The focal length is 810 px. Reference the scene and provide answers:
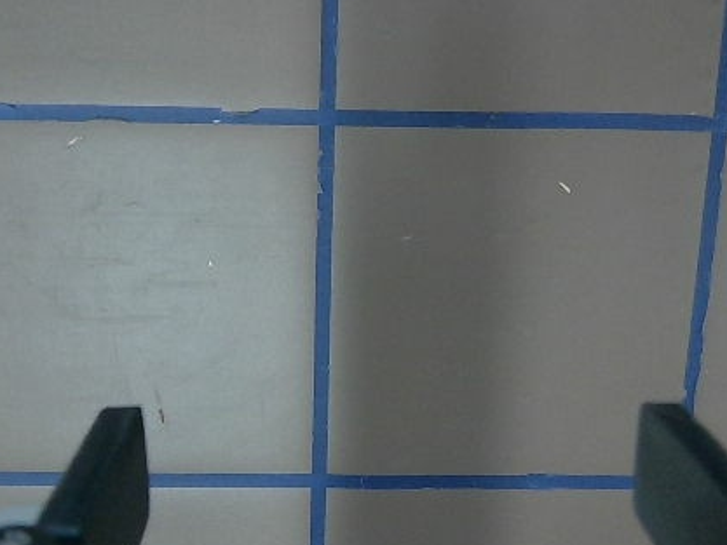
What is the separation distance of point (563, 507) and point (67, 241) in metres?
0.360

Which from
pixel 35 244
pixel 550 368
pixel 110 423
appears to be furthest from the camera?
pixel 550 368

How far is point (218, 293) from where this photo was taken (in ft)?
1.640

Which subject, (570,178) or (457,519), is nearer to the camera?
(570,178)

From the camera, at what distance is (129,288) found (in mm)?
495

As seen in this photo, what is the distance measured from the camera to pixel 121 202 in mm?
484

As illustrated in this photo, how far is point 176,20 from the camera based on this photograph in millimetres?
464

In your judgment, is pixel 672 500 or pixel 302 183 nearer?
pixel 672 500

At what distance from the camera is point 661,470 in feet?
0.450

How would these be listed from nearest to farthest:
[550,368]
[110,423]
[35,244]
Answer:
[110,423], [35,244], [550,368]

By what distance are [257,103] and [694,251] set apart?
0.940ft

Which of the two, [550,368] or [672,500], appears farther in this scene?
[550,368]

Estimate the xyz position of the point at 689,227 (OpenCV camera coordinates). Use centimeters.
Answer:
(20.2, -2.9, 51.2)

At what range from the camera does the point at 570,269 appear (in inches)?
20.17

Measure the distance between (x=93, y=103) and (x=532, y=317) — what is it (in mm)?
300

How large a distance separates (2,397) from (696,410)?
0.442m

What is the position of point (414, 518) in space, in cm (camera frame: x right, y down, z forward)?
(3.2, 15.9, 53.8)

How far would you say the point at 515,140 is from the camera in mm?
494

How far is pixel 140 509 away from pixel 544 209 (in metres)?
0.409

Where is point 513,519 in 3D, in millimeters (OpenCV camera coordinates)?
(97, 161, 543)

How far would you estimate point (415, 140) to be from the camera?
0.489 metres

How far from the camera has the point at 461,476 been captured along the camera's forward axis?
21.05 inches
